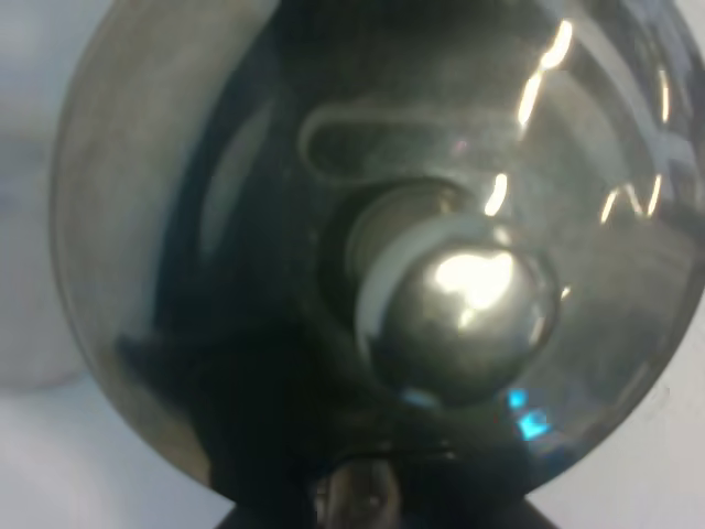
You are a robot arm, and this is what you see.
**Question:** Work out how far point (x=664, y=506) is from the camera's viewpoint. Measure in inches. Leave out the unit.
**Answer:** 10.5

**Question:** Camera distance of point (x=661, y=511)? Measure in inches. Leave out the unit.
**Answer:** 10.5

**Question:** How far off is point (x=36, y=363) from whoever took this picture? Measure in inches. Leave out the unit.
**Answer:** 10.2

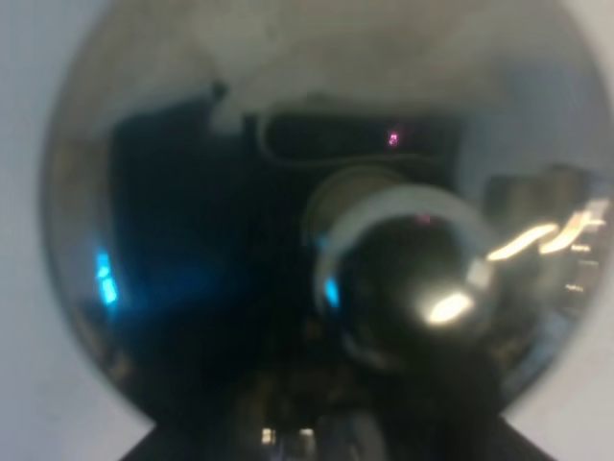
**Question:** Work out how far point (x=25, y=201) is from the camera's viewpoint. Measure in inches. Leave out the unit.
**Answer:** 6.3

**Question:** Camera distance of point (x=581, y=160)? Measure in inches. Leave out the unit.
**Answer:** 6.9

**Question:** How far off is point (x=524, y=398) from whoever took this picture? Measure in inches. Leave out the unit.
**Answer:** 7.9

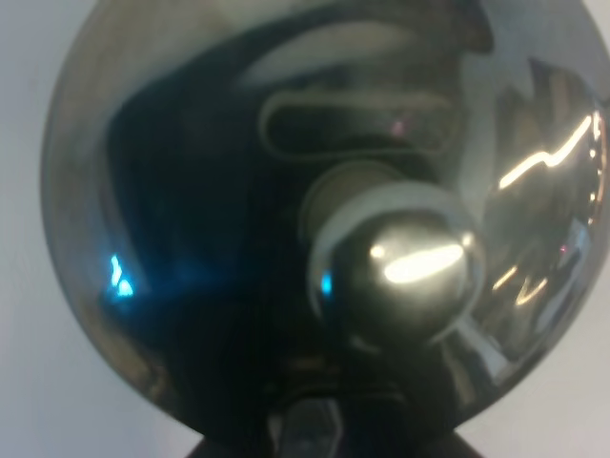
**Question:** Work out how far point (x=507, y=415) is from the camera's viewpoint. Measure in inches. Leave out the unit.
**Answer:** 9.2

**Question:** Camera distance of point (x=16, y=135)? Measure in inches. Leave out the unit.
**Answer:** 8.1

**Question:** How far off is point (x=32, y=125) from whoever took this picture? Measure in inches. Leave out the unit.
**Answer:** 8.1

